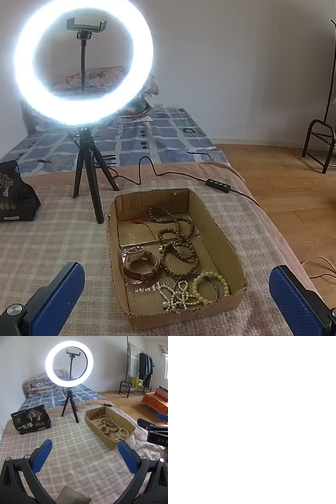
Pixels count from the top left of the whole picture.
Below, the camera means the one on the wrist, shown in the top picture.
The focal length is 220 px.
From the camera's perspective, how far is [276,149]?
6.187 feet

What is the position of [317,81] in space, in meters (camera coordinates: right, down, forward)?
(1.382, -0.881, 1.662)

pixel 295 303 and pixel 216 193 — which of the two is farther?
pixel 216 193

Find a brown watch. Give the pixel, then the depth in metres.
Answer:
[140, 266], 0.345 metres

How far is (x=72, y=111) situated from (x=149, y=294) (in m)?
0.353

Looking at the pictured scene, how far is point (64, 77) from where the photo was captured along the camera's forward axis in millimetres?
1088

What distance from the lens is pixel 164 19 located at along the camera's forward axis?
4.626 ft

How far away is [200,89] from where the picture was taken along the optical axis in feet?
5.507

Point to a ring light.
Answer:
(84, 59)

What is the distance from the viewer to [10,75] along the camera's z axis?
35.32 inches

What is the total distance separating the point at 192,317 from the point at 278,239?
0.912 feet

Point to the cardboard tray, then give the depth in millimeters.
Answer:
(137, 320), 213 millimeters

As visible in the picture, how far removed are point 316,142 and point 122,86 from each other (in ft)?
7.027

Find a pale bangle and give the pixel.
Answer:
(212, 283)

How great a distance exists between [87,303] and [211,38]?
1774 mm

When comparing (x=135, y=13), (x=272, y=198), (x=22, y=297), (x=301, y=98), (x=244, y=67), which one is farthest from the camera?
(x=301, y=98)

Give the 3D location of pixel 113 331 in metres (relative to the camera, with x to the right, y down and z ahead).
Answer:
(-0.078, 0.220, 0.238)

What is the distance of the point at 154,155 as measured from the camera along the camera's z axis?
81.1 centimetres

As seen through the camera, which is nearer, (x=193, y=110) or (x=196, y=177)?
(x=196, y=177)

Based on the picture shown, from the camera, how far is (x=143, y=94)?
3.866 ft

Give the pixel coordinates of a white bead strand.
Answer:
(179,296)

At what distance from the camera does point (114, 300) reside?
286 mm
